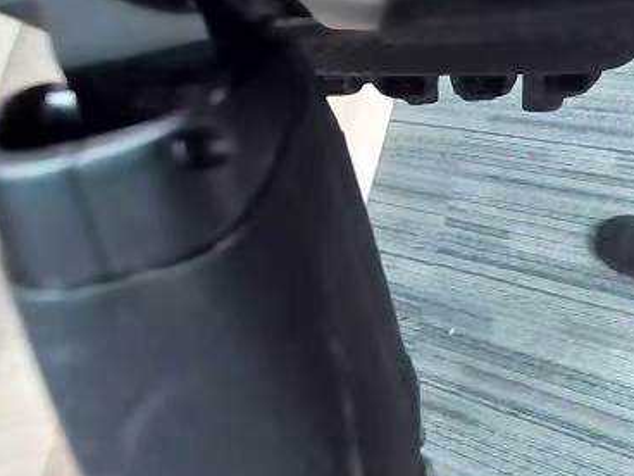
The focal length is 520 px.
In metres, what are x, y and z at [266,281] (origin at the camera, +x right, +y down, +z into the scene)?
(-0.004, 0.004, 0.046)

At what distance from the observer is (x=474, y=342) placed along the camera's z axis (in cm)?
61.6

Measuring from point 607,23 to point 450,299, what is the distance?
60.6 cm

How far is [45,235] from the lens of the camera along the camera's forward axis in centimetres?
4.1

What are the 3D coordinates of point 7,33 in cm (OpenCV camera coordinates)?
(-19.5, -13.1, 36.2)

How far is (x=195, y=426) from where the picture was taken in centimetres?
4.7

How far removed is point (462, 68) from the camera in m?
0.08

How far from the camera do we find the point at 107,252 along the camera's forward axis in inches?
1.64

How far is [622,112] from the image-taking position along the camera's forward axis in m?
0.54

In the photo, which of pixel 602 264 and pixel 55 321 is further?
pixel 602 264

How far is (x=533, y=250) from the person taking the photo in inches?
23.05

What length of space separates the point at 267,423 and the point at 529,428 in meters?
0.61

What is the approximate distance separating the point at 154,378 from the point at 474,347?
2.023 feet

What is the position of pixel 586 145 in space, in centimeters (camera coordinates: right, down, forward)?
(31.3, -10.6, 56.2)

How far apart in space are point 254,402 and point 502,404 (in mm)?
612

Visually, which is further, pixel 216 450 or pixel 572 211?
pixel 572 211

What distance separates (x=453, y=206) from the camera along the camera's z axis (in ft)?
2.12

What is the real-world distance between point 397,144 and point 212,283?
0.68m

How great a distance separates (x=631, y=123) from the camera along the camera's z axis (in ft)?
1.76

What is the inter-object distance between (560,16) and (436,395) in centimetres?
63.4

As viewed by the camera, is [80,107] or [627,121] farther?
[627,121]
